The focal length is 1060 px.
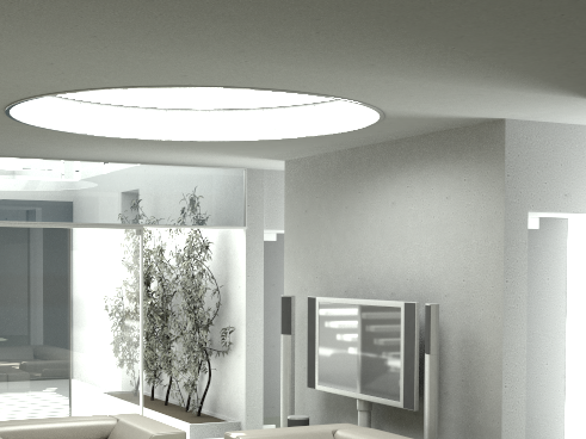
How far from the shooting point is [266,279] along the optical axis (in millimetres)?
10877

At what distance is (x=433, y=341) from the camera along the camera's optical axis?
7170 mm

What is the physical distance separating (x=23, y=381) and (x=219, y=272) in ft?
8.37

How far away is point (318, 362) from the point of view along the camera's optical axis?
345 inches

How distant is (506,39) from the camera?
4.68 m

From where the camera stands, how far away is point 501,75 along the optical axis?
554 centimetres

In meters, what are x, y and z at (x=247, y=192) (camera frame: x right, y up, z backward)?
(-0.45, 0.26, -10.60)

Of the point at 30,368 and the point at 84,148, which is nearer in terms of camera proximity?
the point at 84,148

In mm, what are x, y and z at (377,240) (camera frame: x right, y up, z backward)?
(670, -169, -8425)

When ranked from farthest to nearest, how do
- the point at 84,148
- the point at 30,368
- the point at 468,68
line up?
the point at 30,368, the point at 84,148, the point at 468,68

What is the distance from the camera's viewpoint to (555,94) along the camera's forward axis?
20.1 feet

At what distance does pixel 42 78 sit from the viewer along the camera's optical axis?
558 cm

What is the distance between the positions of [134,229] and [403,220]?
3003mm

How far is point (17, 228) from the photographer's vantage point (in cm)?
947

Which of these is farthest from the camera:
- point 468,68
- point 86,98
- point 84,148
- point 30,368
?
point 30,368

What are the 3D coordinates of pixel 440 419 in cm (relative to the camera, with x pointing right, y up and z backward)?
(107, -145, -760)

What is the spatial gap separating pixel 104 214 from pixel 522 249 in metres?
4.31

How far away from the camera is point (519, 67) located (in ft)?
17.4

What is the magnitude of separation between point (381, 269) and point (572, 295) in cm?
153

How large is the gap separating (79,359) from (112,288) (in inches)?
29.0

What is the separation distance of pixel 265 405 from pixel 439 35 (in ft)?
22.5

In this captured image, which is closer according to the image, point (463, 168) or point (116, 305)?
point (463, 168)

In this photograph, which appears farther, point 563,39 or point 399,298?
point 399,298
